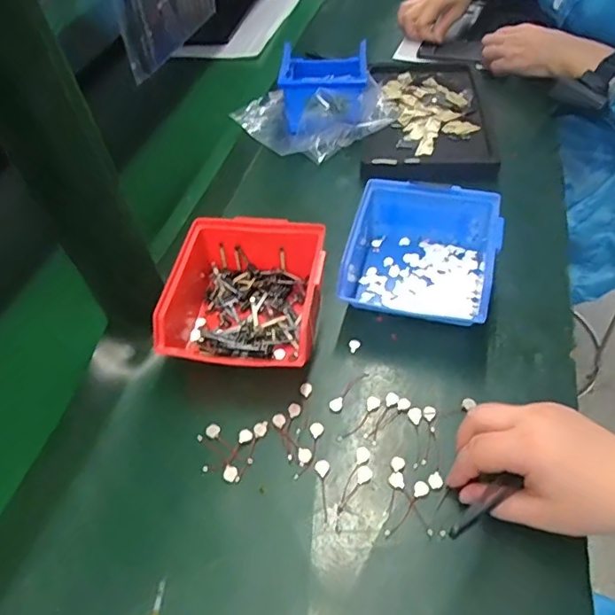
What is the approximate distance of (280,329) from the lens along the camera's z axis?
45.6cm

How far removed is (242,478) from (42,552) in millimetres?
137

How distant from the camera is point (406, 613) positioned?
0.317m

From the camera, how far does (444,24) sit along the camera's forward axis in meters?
0.848

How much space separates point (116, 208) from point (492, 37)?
59.1cm

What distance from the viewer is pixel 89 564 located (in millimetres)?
341

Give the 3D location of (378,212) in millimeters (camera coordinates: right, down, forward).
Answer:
(71, -95, 520)

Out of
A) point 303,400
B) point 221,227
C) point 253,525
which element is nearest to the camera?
point 253,525

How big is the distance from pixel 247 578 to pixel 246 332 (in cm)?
19.3

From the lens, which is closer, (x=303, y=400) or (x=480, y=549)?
(x=480, y=549)

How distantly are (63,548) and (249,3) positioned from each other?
1000 millimetres

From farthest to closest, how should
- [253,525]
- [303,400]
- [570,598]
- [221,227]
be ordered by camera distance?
[221,227]
[303,400]
[253,525]
[570,598]

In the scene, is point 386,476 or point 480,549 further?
point 386,476

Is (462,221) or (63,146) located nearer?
(63,146)

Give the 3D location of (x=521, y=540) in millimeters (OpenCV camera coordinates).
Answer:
(135, 147, 330)

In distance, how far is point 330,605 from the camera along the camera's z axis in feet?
1.055

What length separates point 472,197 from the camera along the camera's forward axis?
18.71 inches

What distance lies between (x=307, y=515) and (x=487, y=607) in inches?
4.84

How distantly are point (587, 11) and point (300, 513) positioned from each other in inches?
28.26

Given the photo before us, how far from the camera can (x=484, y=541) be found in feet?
1.098

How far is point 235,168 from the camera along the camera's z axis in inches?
25.15

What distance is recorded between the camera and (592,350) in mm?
1219

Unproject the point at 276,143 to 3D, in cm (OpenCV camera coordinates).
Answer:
(-3.9, -20.6, 65.4)
